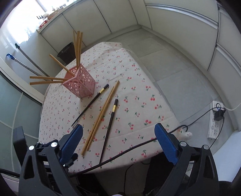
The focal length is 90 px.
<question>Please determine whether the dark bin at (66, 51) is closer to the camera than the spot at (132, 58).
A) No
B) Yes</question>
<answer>A</answer>
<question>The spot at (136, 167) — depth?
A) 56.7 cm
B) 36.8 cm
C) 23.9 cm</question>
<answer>B</answer>
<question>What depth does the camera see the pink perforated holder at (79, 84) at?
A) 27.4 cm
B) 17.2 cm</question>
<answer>A</answer>
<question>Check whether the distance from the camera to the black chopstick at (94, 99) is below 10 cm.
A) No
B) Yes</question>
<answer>A</answer>
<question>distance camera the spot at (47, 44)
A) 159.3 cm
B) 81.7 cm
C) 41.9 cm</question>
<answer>B</answer>
